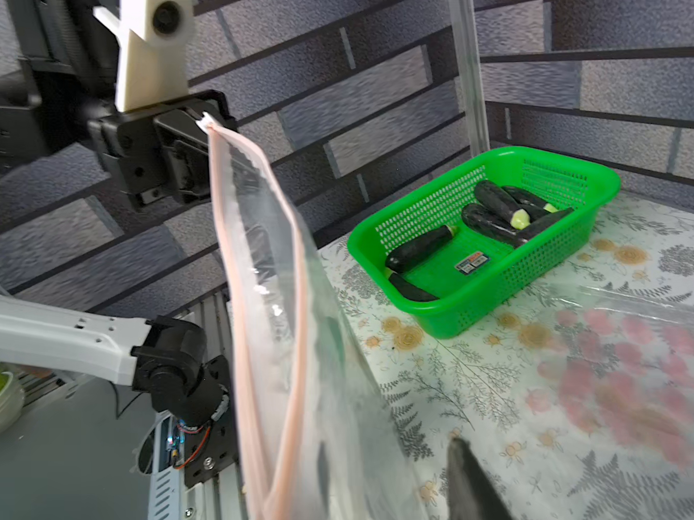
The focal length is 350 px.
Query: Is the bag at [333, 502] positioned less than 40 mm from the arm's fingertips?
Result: Yes.
